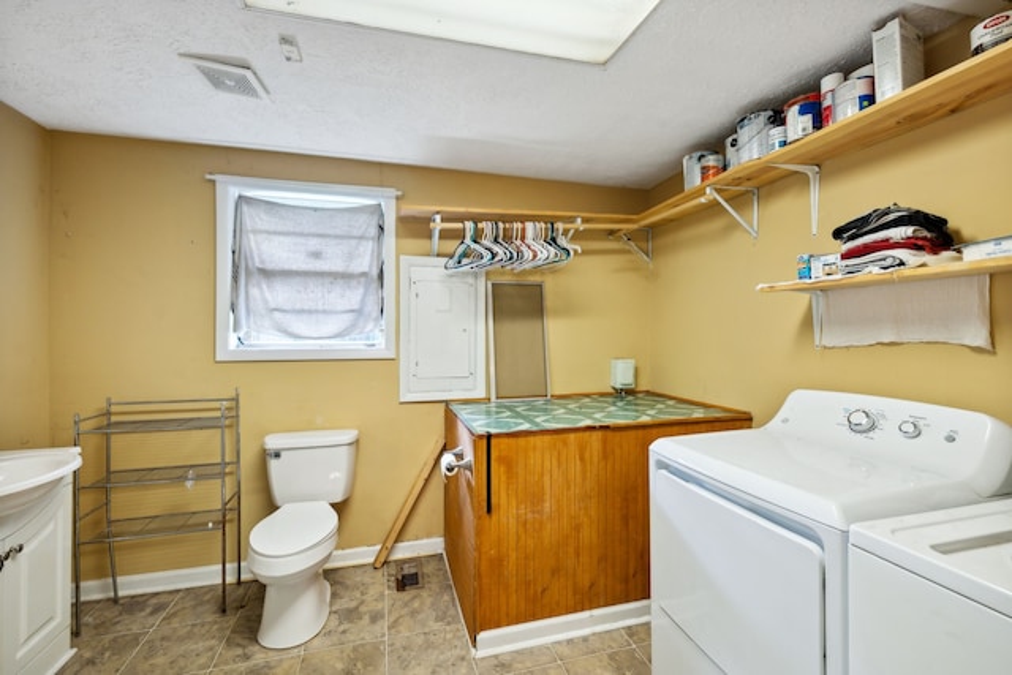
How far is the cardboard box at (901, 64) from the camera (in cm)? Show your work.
Edges: (894, 17), (900, 92)
Physical span ~ 23.3 cm
Span in pixels = sqrt((900 - 894)**2 + (92 - 17)**2) = 75 px
Focal length ~ 410 px
Distance from the camera = focal length * physical span / span in pixels = 410 * 23.3 / 75 = 127.4 cm
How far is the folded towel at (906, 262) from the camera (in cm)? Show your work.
Edges: (837, 270), (960, 254)
Physical span ~ 35.1 cm
Span in pixels = sqrt((960 - 837)**2 + (270 - 254)**2) = 124 px
Distance from the camera = focal length * physical span / span in pixels = 410 * 35.1 / 124 = 116.1 cm
